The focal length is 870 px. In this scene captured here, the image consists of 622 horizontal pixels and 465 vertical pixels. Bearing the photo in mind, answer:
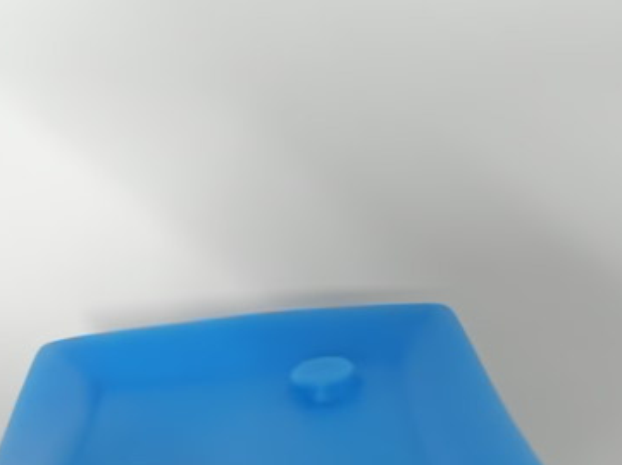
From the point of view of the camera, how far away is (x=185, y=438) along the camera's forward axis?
0.296 ft

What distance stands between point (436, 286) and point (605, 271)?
24 mm

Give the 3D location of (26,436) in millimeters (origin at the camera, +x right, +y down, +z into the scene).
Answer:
(-30, 22, 91)

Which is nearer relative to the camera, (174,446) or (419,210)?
(174,446)

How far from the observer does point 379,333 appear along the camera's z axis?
10.9 cm

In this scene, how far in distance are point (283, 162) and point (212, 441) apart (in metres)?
0.048

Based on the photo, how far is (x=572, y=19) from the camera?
0.399ft

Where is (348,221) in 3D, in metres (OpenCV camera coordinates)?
(0.005, -0.002, 0.126)

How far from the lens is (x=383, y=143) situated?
124mm

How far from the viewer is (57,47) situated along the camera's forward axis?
11.9 cm

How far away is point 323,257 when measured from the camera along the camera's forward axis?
5.01 inches

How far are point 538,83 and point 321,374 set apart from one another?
0.054 metres

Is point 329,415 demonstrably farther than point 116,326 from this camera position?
No

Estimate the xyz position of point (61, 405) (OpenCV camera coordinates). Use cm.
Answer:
(-2.9, 2.0, 9.8)

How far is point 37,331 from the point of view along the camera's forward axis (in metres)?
0.128

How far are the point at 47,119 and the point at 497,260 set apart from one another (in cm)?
6.7

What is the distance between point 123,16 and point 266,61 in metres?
0.020

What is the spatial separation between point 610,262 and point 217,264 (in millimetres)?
57

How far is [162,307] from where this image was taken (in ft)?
0.419

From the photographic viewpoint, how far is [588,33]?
122mm

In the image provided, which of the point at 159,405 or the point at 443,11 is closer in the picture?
the point at 159,405
